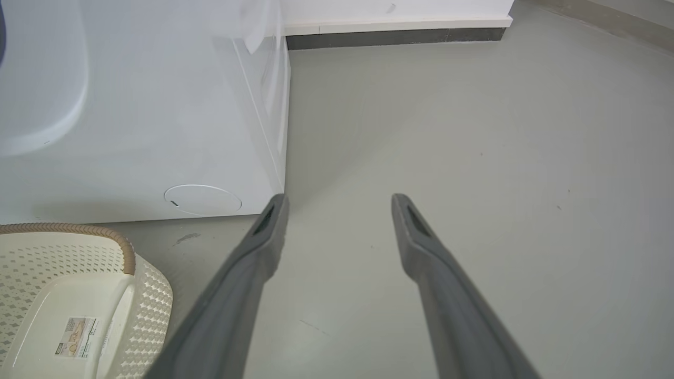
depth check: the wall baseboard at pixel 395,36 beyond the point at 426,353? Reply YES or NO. YES
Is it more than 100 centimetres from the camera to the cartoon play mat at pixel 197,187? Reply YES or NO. Cartoon play mat not found
